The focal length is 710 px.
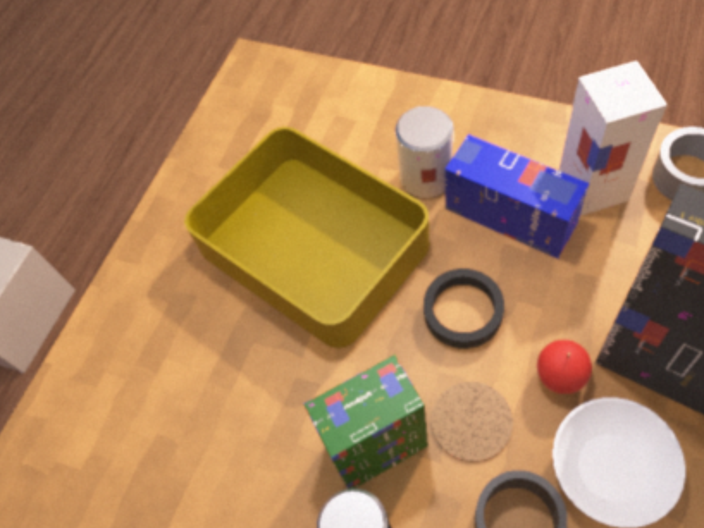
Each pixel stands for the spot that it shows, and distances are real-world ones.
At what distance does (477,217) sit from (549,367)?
0.24 meters

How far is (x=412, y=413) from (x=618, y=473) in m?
0.26

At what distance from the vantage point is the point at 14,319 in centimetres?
166.2

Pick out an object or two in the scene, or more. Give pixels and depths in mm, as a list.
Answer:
- box (370, 422): 679 mm
- coaster (472, 422): 812 mm

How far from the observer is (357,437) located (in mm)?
674

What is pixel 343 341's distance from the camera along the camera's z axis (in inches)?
34.05

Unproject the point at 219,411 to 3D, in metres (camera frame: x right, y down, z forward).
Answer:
(-0.156, 0.175, 0.860)

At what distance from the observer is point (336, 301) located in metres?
0.91

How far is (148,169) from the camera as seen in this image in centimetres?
201.0

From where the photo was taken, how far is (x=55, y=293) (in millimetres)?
1772

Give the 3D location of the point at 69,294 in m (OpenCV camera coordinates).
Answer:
(-0.697, 0.077, 1.823)

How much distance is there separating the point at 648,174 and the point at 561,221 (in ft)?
0.69

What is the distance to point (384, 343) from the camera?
34.55 inches

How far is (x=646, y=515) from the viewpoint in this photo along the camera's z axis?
721 mm
